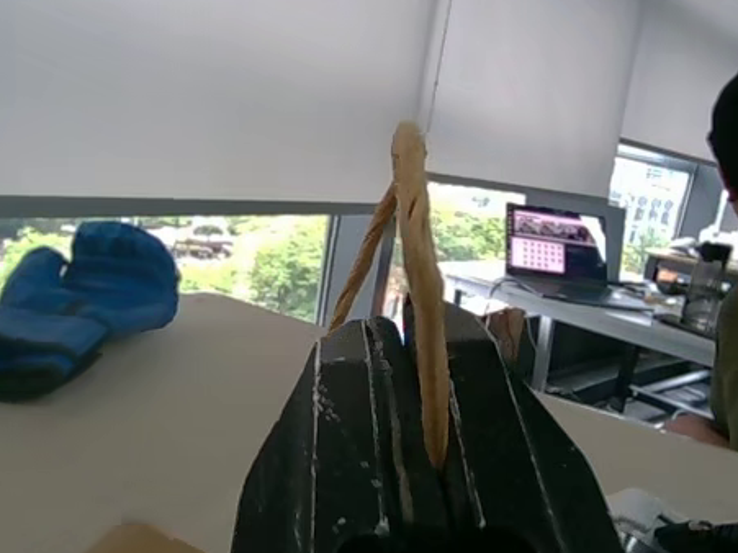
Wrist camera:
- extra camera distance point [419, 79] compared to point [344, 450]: 153.5 centimetres
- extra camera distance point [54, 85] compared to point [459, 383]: 74.2 centimetres
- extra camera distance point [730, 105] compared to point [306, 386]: 82.5 centimetres
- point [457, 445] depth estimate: 6.1 centimetres
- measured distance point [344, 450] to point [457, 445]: 1.1 centimetres
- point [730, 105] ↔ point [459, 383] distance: 98.4 centimetres
